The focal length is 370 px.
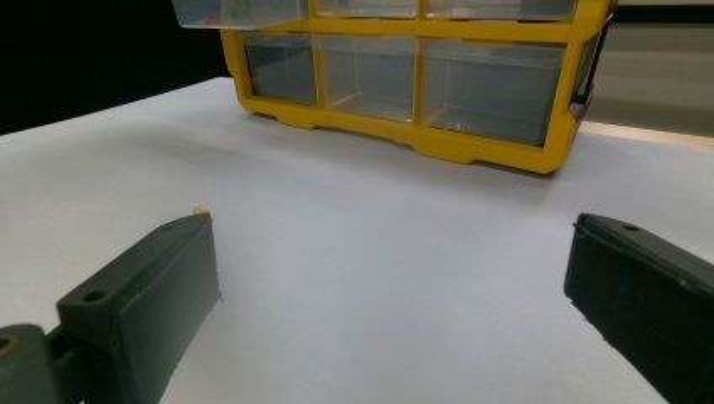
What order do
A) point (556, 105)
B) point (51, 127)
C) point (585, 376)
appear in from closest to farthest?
point (585, 376), point (556, 105), point (51, 127)

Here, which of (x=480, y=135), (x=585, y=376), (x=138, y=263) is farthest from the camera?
(x=480, y=135)

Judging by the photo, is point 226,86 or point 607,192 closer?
point 607,192

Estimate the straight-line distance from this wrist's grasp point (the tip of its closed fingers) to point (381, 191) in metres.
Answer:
0.193

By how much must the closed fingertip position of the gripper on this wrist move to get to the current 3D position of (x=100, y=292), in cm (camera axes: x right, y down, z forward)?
(-5.1, 0.8, -5.3)

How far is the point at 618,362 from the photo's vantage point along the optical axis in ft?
0.537

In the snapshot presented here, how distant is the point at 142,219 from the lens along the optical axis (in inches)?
11.15

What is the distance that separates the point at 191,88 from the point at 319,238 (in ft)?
1.672

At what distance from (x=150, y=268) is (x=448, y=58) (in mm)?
292

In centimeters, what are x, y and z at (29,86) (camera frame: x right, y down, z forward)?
(-69.9, -24.6, 77.8)

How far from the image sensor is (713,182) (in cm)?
29.4

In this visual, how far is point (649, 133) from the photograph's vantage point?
15.23 inches

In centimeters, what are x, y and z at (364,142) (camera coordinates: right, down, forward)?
(0.9, -6.4, 39.3)

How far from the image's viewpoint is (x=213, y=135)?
16.89 inches

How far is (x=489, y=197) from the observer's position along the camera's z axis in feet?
0.946

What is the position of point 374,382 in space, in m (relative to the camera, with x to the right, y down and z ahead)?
(0.008, 0.080, 0.161)

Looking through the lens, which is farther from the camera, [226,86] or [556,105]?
[226,86]

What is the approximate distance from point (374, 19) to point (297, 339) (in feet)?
0.920

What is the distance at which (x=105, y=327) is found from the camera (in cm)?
5.7

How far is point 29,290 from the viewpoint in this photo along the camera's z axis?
0.223 metres

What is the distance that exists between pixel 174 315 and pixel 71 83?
39.63 inches

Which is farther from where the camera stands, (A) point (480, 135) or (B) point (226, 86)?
(B) point (226, 86)

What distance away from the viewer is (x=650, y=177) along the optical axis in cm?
30.5

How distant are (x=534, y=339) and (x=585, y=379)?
25mm

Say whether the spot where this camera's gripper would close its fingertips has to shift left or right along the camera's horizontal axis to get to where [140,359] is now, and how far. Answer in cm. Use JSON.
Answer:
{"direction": "left", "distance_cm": 4.6}

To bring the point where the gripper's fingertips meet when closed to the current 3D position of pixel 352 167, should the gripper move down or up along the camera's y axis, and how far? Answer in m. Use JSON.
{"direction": "up", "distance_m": 0.038}

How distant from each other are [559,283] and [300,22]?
1.082 feet
